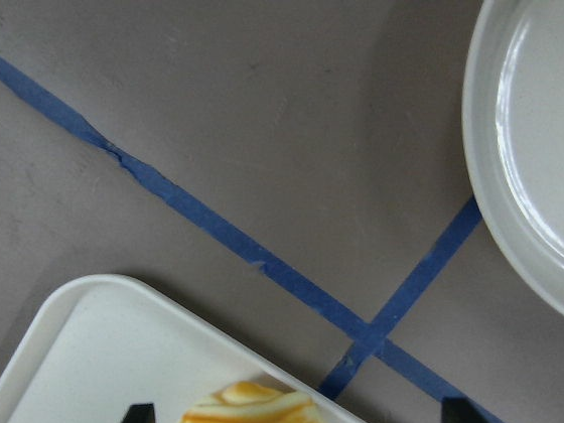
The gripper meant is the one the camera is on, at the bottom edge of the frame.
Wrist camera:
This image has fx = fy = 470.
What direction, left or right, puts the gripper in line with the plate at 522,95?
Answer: right
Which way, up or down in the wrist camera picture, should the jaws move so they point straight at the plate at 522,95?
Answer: up
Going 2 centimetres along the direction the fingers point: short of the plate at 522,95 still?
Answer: yes
